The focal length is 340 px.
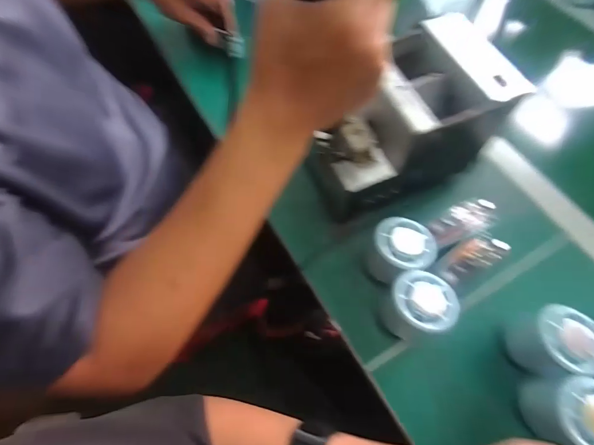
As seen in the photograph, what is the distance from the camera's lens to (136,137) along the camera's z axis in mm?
433

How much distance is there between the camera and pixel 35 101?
0.26 m

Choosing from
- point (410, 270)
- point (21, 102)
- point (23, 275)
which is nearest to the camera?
point (23, 275)

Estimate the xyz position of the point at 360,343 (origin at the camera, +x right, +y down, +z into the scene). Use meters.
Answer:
(0.068, 0.131, 0.368)

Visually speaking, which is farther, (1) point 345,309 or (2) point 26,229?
(1) point 345,309

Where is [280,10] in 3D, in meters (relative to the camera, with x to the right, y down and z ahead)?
(-0.010, -0.136, 0.216)

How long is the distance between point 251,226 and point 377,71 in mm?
145

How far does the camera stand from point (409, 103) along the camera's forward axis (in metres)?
0.32

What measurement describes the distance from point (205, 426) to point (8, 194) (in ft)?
0.85

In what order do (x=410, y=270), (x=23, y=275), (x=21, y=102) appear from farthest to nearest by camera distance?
(x=410, y=270) → (x=21, y=102) → (x=23, y=275)

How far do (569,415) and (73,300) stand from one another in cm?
40.2

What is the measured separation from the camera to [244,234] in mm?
269

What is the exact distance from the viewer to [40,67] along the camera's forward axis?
0.925 feet

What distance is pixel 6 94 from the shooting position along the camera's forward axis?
0.779ft

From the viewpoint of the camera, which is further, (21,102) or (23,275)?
(21,102)

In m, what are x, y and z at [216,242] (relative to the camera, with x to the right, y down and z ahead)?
(-0.062, 0.016, 0.259)

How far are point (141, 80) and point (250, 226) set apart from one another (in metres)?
1.06

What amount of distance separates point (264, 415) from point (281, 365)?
22.1 cm

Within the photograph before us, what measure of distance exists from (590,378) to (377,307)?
18.5 cm

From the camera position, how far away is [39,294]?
21.3 cm

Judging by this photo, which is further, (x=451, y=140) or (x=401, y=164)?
(x=451, y=140)

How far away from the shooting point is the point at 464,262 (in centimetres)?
36.9

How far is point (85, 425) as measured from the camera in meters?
0.20
